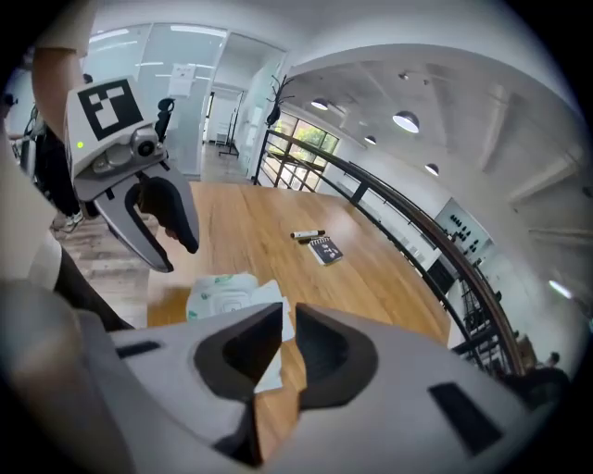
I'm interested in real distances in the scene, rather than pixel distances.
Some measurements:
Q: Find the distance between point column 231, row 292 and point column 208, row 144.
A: about 196 inches
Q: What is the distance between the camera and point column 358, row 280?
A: about 15 inches
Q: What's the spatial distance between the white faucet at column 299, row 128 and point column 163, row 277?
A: I can't tell, because I don't see any white faucet.
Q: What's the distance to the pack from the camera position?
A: about 8 inches
